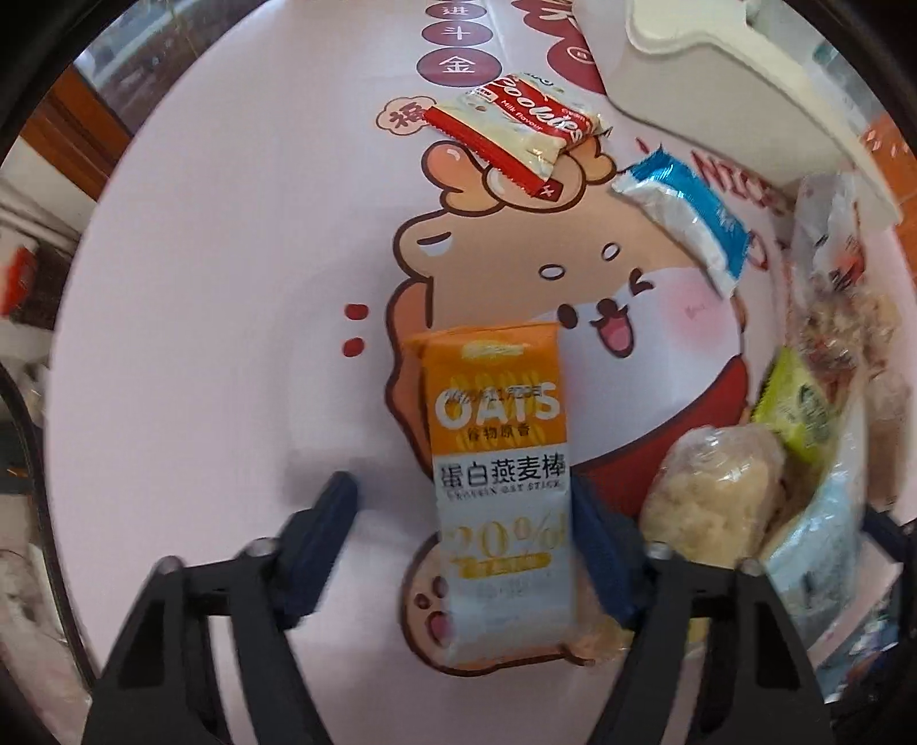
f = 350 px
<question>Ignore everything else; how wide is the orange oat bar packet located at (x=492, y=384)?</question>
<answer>0.041 m</answer>
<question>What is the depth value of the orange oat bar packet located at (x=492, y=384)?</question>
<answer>0.106 m</answer>
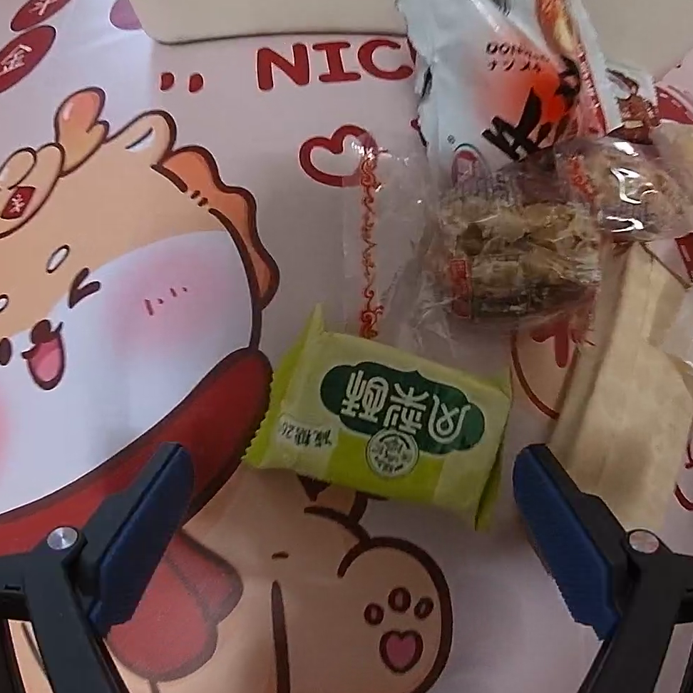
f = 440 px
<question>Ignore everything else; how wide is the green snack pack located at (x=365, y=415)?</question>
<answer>0.038 m</answer>
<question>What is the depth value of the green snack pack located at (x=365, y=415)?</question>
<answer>0.111 m</answer>
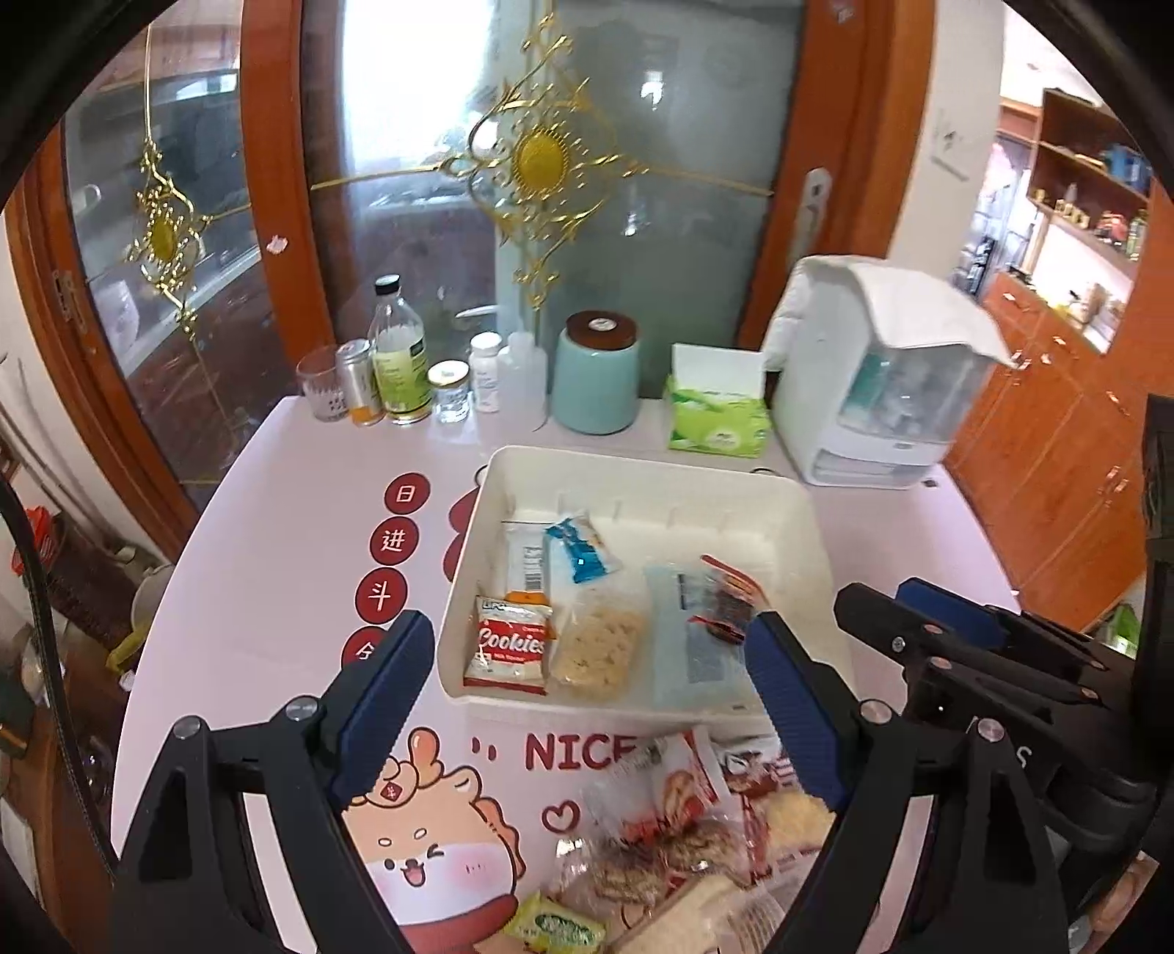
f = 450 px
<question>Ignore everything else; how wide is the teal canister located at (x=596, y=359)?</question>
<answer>0.101 m</answer>
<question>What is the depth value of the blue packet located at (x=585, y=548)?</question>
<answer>0.429 m</answer>
